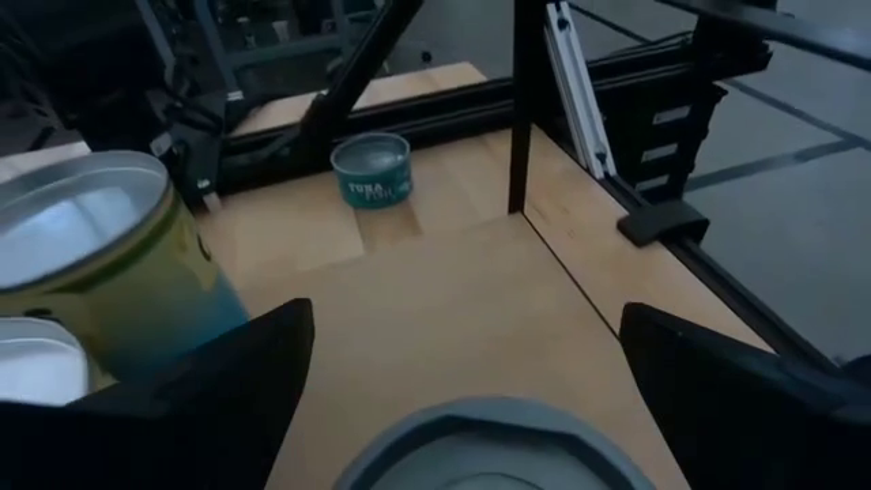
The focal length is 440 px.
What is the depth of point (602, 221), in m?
0.32
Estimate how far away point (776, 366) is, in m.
0.07
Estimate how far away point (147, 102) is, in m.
0.35
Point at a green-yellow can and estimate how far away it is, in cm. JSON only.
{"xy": [101, 266], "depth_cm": 12.0}
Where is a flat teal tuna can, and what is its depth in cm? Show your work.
Location: (370, 172)
Opposite edges: (334, 173), (409, 168)
Size in pixels = √((409 - 334)² + (173 - 168)²) = 75 px
Physical size ≈ 5.8 cm
Distance from the camera = focal length × physical size / size in pixels = 440 × 5.8 / 75 = 34.0 cm
